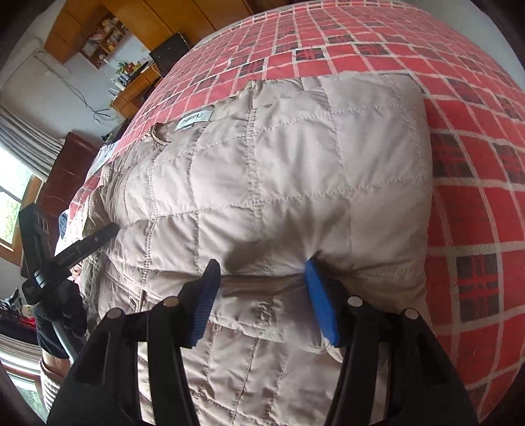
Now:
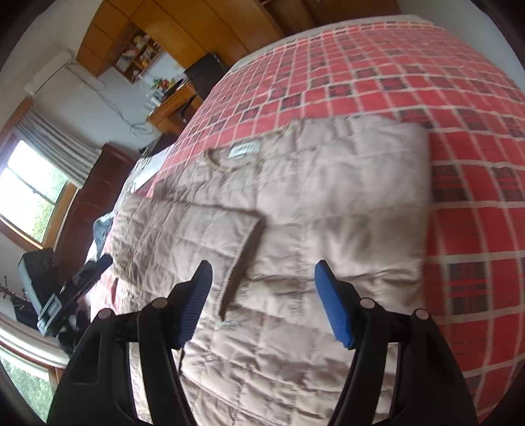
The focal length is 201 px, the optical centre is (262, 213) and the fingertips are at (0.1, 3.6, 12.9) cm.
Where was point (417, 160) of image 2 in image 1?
[414, 120]
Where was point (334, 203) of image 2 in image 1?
[300, 178]
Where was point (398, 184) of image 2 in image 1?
[390, 153]
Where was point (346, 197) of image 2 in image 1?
[318, 169]
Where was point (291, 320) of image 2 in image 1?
[252, 332]
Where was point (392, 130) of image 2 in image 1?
[378, 81]
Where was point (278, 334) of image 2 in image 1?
[233, 353]
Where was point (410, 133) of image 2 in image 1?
[403, 85]
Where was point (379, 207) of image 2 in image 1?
[364, 185]
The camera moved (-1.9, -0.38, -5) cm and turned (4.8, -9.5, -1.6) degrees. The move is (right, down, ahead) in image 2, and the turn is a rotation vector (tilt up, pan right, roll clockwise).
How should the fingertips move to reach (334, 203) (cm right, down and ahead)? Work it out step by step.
Same point in image 1: (300, 178)
Lens distortion: small
Without the rotation = (300, 178) rotated by (-4.8, 9.5, 1.6) degrees = (336, 196)
Disparity in y = 196 − 203 = -7 px, too small to triangulate
Depth by eye ≈ 17.0 cm
Right of the camera ≈ 6.3 cm
Down from the camera ≈ -0.8 cm
From the fingertips = (right, down, depth) − fingertips = (6.3, -0.8, 17.0) − (0.1, 3.6, 12.9) = (6.2, -4.4, 4.1) cm
Between the fingers? no
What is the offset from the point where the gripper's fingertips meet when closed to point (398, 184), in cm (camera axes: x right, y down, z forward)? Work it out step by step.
Same point in image 1: (390, 153)
Lens distortion: too large to triangulate
Depth by eye ≈ 13.9 cm
Right of the camera ≈ 11.3 cm
Down from the camera ≈ -2.4 cm
From the fingertips = (right, down, depth) − fingertips = (11.3, -2.4, 13.9) − (0.1, 3.6, 12.9) = (11.2, -6.0, 1.0) cm
Between the fingers? no
